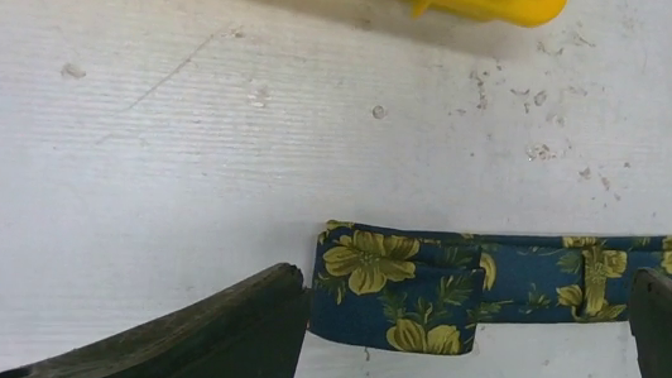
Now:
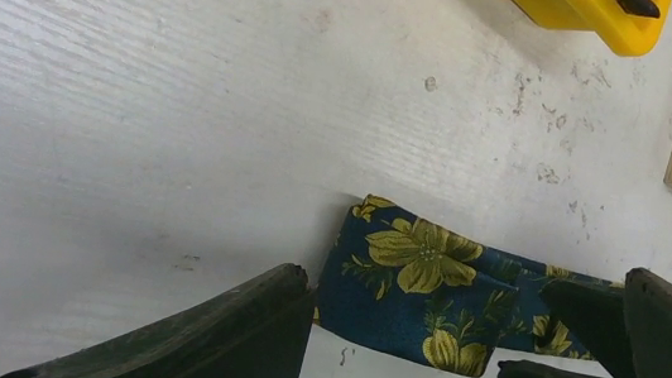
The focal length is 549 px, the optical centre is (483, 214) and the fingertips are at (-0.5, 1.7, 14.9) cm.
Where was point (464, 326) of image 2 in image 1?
[425, 313]
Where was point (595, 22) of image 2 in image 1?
[480, 10]
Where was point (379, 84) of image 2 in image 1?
[329, 128]
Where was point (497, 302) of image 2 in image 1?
[451, 287]
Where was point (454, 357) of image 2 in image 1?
[420, 340]
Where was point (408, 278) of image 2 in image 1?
[357, 282]
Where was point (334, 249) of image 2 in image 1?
[310, 270]
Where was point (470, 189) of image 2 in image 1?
[452, 188]
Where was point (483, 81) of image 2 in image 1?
[433, 92]
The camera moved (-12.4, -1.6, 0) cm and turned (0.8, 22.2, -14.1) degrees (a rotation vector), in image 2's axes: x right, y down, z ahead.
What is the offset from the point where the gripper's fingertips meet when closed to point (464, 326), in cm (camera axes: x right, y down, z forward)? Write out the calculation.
Same point in image 1: (425, 313)
Lens distortion: small
With the camera's turn undone = (425, 313) rotated by (-0.8, -22.2, 14.1) degrees = (162, 287)
Parallax in x = 162 - 464 = -302 px
Pixels from centre = 162 - 483 = -321 px
Depth = (focal length · move right - pixels from centre · move ahead) / parallax = (549 · (-12.4) - (-321) · 0) / (-302) = (-6807.6 - 0) / (-302) = -6807.6 / (-302) = 22.5 cm
Right of the camera = (x - centre x) · depth / focal length = (464 - 483) · 22.5 / 549 = -0.8 cm
Down from the camera = (y - centre y) · depth / focal length = (326 - 214) · 22.5 / 549 = 4.6 cm
Offset = (right, down, depth) - fingertips = (-0.8, 4.6, 22.5) - (-0.5, 1.7, 14.9) = (-0.3, 2.9, 7.6) cm
Would closing now pinch that exact spot? no
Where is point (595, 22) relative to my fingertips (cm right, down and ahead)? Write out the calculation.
Same point in image 1: (480, 10)
Lens distortion: small
With the camera's turn undone = (480, 10) rotated by (-0.8, -22.2, 14.1) degrees = (313, -15)
Parallax in x = 313 - 595 = -282 px
Pixels from centre = 313 - 483 = -170 px
Depth = (focal length · move right - pixels from centre · move ahead) / parallax = (549 · (-12.4) - (-170) · 0) / (-282) = (-6807.6 - 0) / (-282) = -6807.6 / (-282) = 24.1 cm
Right of the camera = (x - centre x) · depth / focal length = (595 - 483) · 24.1 / 549 = 4.9 cm
Down from the camera = (y - centre y) · depth / focal length = (22 - 214) · 24.1 / 549 = -8.4 cm
Offset = (right, down, depth) - fingertips = (4.9, -8.4, 24.1) - (-0.5, 1.7, 14.9) = (5.4, -10.1, 9.2) cm
Would closing now pinch that exact spot? no
